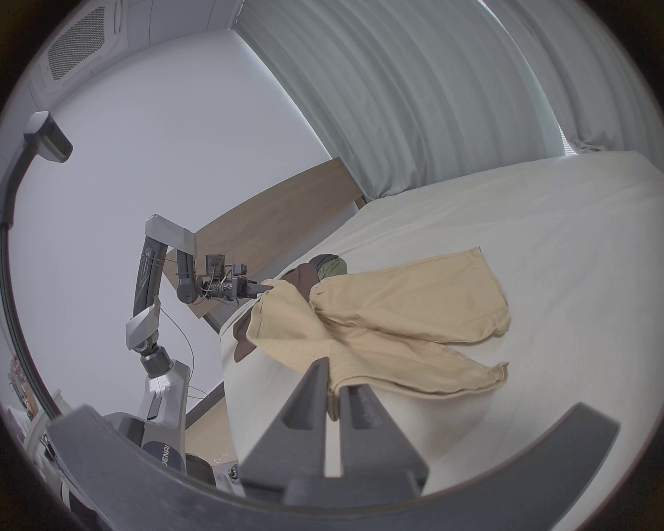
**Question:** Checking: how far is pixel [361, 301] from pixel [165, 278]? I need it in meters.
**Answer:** My estimate is 1.061 meters.

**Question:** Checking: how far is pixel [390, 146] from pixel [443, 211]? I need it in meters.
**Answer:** My estimate is 0.771 meters.

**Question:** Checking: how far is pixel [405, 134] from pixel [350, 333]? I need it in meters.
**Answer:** My estimate is 1.213 meters.

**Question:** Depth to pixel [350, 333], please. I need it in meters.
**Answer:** Estimated at 0.343 meters.

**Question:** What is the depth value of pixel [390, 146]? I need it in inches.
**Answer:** Maybe 41.5 inches.

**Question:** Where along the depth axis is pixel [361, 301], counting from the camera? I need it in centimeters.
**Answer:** The camera is 39.1 centimeters from pixel [361, 301].

